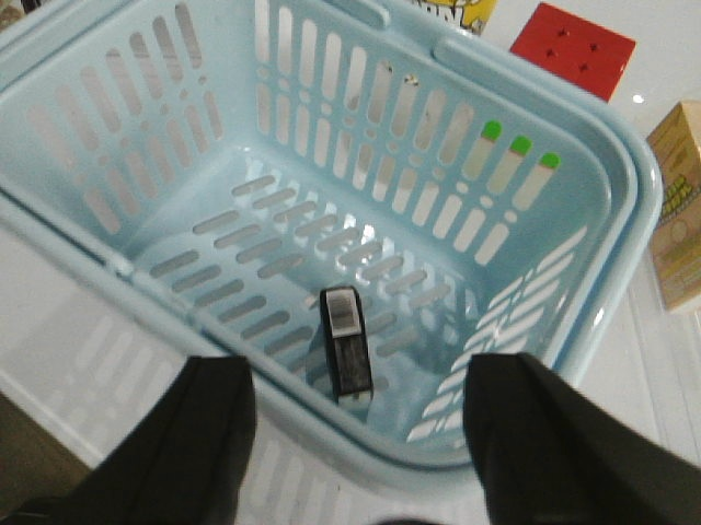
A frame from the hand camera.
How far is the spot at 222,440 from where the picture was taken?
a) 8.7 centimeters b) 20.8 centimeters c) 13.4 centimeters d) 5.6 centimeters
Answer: a)
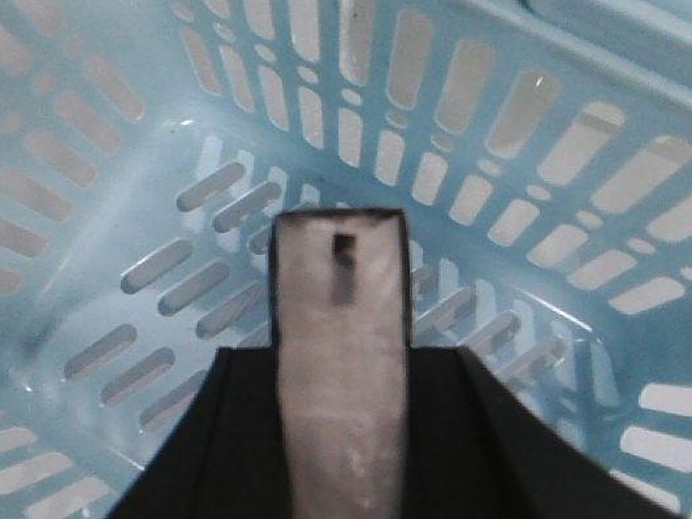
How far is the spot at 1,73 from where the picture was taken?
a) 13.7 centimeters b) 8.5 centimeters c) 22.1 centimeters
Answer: c)
